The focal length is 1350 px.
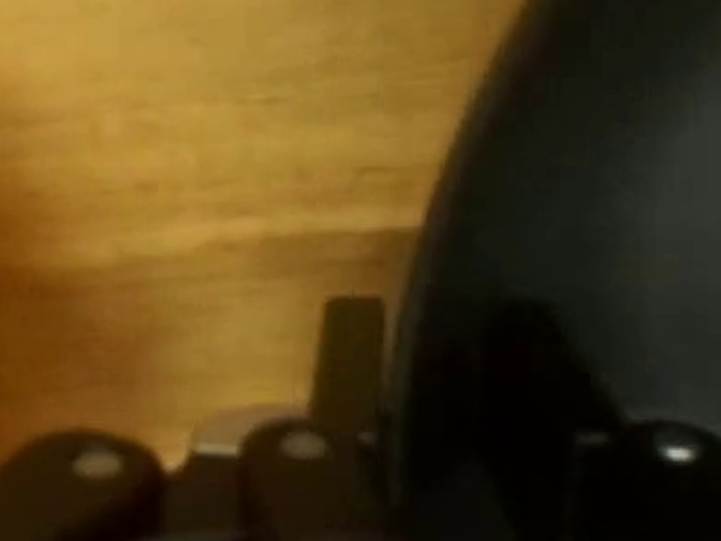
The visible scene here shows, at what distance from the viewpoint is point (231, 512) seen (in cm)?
12.4

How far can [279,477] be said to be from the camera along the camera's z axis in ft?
0.400

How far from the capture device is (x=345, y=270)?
0.210 m

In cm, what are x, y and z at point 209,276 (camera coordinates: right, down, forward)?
(-2.4, 0.1, 21.0)

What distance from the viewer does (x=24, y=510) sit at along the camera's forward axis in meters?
0.112

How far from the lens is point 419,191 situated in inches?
8.10

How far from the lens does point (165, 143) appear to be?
20.2cm

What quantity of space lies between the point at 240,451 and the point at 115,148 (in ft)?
0.286

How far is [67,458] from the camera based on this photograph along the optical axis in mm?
119

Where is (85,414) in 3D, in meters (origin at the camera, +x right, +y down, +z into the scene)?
(-0.045, 0.024, 0.218)

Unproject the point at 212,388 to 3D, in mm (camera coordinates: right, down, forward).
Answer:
(-24, 19, 217)

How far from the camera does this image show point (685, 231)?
191 millimetres

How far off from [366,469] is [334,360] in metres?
0.024

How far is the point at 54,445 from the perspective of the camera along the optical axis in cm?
12.0
